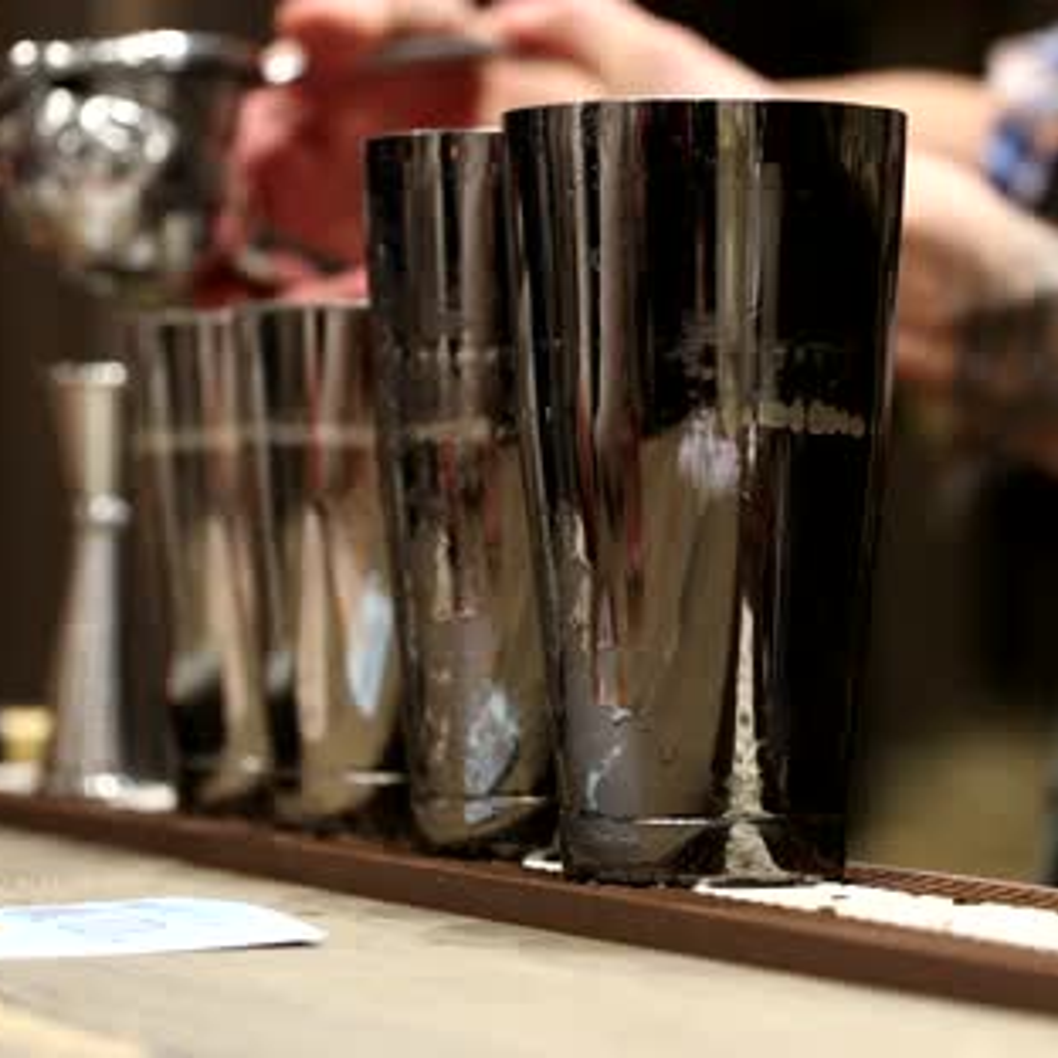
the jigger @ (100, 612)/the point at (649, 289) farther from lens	the jigger @ (100, 612)
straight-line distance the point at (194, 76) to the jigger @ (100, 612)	16.3 cm
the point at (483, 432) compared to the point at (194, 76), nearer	the point at (483, 432)
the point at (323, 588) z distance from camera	86.7 cm
